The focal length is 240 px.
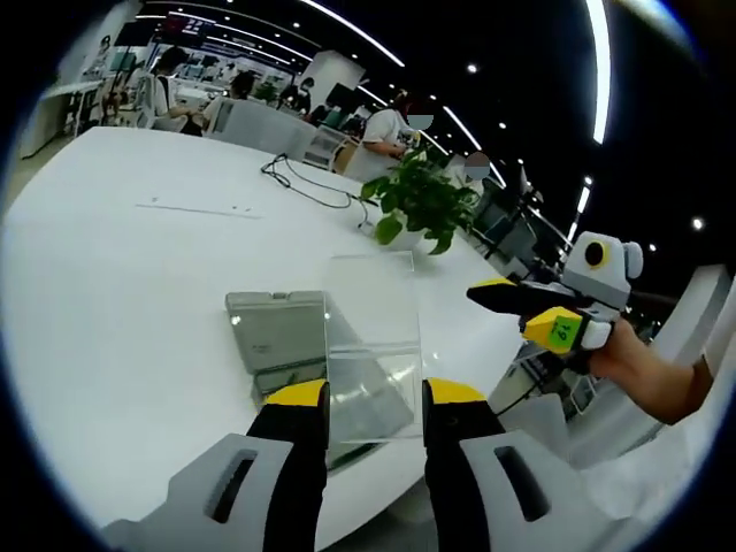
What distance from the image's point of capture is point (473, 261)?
4.579 ft

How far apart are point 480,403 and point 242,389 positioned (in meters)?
0.243

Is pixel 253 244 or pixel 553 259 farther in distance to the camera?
pixel 553 259

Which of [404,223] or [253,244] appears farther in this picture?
[404,223]

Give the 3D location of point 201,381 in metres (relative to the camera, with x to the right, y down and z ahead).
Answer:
(-0.182, 0.113, 0.191)

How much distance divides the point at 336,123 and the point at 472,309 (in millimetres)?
3547

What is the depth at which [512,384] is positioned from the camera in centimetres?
184.1

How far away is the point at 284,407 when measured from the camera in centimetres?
7.8

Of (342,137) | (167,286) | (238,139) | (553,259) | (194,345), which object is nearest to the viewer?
(194,345)

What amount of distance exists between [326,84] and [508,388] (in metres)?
5.977

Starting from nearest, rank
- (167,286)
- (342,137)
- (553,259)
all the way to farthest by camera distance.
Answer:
(167,286)
(342,137)
(553,259)

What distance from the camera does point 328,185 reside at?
37.59 inches

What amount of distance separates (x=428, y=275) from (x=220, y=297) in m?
0.627

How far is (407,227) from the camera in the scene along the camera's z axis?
0.679 m

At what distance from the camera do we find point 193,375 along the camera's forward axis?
18.9 centimetres

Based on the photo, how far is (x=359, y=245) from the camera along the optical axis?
0.663m

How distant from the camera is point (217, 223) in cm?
39.5

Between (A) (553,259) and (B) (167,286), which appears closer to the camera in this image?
(B) (167,286)

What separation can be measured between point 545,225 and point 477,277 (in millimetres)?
4408

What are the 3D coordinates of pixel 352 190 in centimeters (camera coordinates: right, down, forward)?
(-9.9, -40.4, 110.6)

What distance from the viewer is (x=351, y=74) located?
399.1 centimetres

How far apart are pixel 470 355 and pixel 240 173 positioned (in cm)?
82.7

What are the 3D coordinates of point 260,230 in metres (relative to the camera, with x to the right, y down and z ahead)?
(-0.235, -0.092, 0.461)
